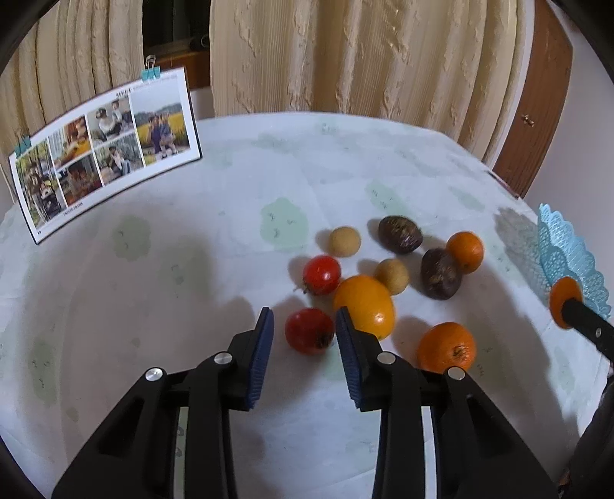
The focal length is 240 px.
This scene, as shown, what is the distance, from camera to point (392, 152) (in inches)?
13.49

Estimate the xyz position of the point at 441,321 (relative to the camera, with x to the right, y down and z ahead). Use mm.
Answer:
(105, 52, 154)

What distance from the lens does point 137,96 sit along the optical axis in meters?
0.193

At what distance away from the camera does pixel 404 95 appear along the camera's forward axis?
2.094ft

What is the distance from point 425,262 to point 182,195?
0.249 metres

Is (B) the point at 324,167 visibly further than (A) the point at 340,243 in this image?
Yes

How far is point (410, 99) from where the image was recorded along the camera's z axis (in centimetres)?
65.1

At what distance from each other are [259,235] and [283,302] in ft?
0.225

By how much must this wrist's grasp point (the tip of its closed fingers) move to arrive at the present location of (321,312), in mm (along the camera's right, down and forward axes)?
(10, -1, 2)

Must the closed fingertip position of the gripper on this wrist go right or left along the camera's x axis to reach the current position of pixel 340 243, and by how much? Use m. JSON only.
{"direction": "right", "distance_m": 0.028}

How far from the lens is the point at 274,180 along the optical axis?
25.7cm

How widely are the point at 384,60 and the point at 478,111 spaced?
0.501 m

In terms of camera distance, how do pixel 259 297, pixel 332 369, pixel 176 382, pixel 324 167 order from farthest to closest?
1. pixel 324 167
2. pixel 259 297
3. pixel 332 369
4. pixel 176 382

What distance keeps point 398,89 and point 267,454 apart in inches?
30.84

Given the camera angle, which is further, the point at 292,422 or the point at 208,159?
the point at 208,159

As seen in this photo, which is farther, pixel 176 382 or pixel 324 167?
pixel 324 167

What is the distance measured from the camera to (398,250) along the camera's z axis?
192 mm

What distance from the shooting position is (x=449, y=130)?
0.704 metres

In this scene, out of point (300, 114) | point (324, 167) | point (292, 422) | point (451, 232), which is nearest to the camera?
point (292, 422)

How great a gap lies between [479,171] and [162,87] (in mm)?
577

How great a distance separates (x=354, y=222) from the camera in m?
0.221

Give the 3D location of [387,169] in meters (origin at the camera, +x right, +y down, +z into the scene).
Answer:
(0.116, -0.117, 0.302)

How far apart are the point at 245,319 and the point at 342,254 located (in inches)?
3.45

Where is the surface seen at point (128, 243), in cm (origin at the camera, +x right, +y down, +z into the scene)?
(-16.9, -1.0, 18.2)

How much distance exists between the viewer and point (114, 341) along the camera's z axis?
12.1cm

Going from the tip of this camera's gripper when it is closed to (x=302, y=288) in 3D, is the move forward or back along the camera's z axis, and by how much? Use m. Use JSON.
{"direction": "forward", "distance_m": 0.038}

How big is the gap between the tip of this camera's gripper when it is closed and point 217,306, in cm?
6.3
